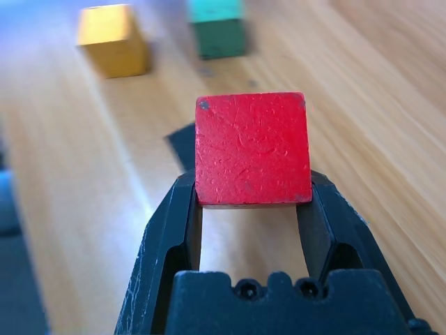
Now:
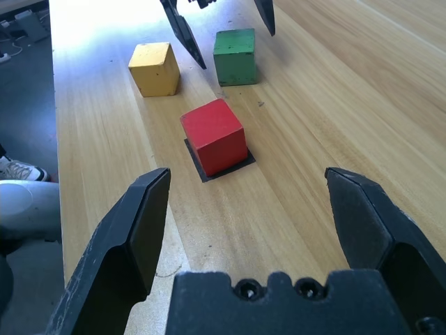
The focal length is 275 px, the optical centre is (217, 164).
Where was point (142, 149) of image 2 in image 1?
[115, 153]
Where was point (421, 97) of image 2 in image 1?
[437, 67]
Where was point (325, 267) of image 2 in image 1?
hidden
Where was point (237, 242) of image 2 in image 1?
[244, 265]
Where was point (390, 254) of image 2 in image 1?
on the gripper
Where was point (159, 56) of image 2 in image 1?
[121, 28]
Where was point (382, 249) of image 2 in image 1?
on the gripper
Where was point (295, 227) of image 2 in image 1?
hidden
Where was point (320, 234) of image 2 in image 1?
hidden
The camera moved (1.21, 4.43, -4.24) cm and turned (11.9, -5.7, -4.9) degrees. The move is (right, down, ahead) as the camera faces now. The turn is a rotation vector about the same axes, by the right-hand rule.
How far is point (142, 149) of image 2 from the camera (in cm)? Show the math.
Match in image 1: (115, 153)
Lens distortion: small
Without the rotation = (115, 153) rotated by (-11.9, 5.7, 4.9) degrees = (143, 203)
Parallax in y = 203 - 149 = 54 px
Pixels from centre = 203 - 164 = 39 px
Depth = (focal length × move down - pixels from centre × move ahead) / parallax = (275 × 4.43 - 39 × (-4.24)) / 54 = (1218.25 - (-165.36)) / 54 = 1383.61 / 54 = 25.6 cm
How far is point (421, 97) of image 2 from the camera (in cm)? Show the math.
Match in image 1: (437, 67)
Lens distortion: small
Without the rotation = (437, 67) rotated by (-11.9, 5.7, 4.9) degrees = (480, 143)
Parallax in x = 480 - 421 = 59 px
Pixels from centre = 480 - 217 = 263 px
Depth = (focal length × move right - pixels from centre × move ahead) / parallax = (275 × 1.21 - 263 × (-4.24)) / 59 = (332.75 - (-1115.12)) / 59 = 1447.87 / 59 = 24.5 cm
